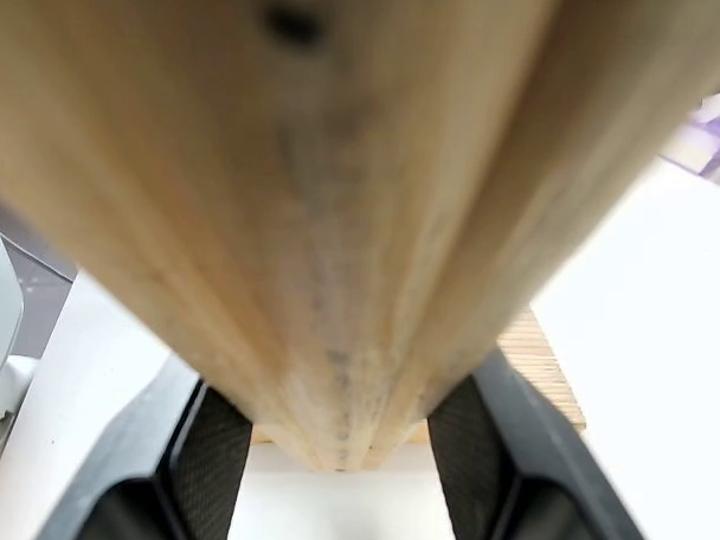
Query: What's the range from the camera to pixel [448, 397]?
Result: About 0.071 meters.
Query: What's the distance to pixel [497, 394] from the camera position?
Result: About 0.062 meters.
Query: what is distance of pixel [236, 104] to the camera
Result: About 0.035 meters.
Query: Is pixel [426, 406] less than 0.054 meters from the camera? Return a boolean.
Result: False
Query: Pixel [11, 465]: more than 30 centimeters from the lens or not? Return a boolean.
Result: False
